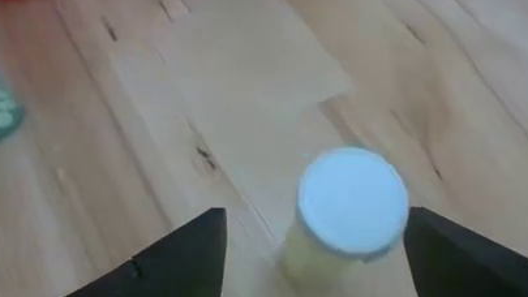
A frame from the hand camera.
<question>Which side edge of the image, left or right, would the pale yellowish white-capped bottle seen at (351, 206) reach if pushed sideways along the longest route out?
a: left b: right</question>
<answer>a: left</answer>
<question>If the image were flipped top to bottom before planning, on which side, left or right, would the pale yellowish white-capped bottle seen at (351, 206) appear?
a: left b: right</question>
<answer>b: right</answer>
